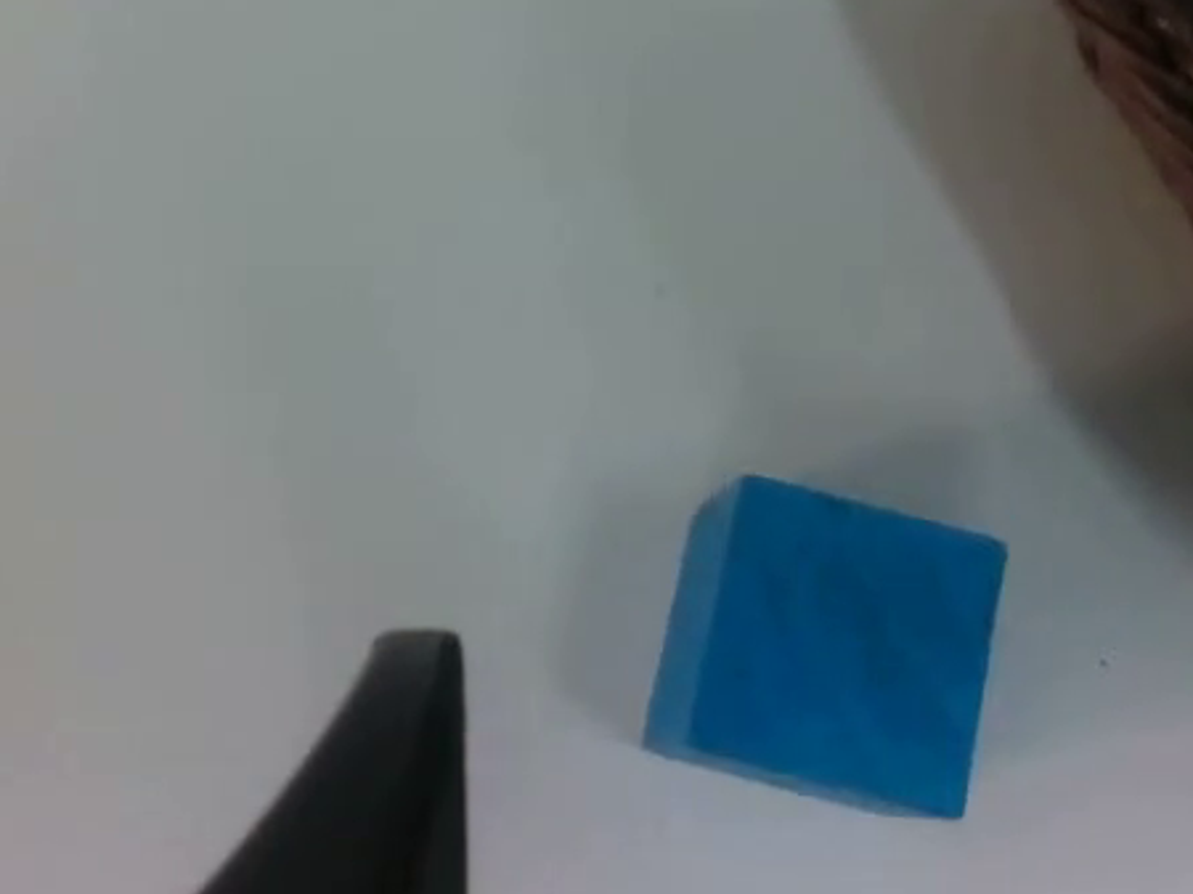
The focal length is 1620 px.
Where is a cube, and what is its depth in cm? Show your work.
Position in the image: (825, 643)
Edges: (796, 789), (867, 505)
Span in the image = sqrt((867 - 796)**2 + (789 - 505)**2) = 293 px
Real span ~ 5.0 cm
Depth = focal length * real span / span in the image = 1620 * 5.0 / 293 = 27.6 cm
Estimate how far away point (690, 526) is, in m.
0.33
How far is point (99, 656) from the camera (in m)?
0.32
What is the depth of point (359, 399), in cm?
33.4
